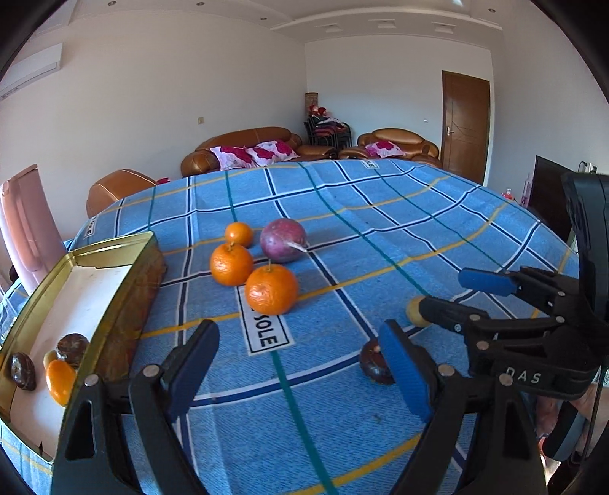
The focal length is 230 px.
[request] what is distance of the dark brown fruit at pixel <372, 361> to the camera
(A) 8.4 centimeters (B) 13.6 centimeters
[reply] (B) 13.6 centimeters
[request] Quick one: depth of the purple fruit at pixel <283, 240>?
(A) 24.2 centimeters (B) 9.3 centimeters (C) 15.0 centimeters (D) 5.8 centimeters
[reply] (A) 24.2 centimeters
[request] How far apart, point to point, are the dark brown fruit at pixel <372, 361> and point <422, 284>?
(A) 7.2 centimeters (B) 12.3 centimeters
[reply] (B) 12.3 centimeters
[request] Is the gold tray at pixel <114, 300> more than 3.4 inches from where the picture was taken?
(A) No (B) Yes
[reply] (B) Yes
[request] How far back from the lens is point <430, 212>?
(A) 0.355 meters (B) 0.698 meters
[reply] (A) 0.355 meters
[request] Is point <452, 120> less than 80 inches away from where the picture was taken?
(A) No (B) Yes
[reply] (A) No
